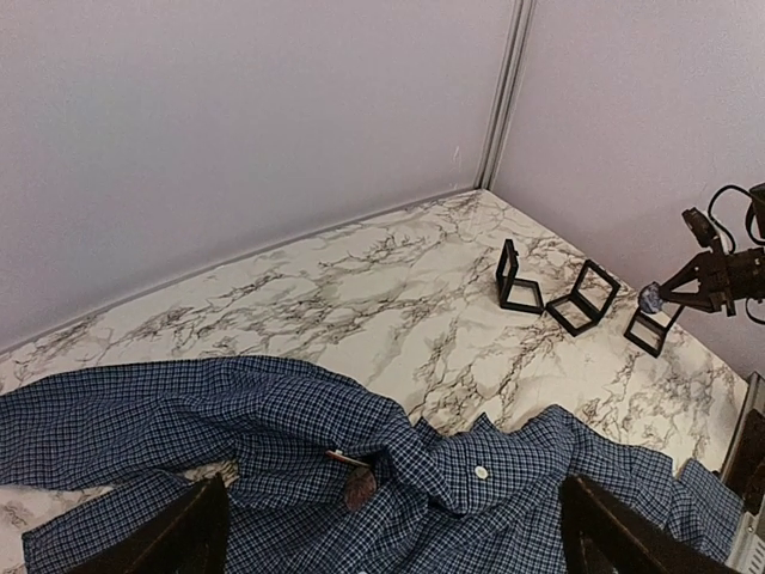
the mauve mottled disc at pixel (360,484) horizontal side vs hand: left
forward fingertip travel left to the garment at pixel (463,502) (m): 0.131
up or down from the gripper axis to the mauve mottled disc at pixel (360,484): down
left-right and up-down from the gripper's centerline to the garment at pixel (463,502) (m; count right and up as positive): (0.056, -0.183)
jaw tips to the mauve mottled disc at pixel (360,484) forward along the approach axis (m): 0.162
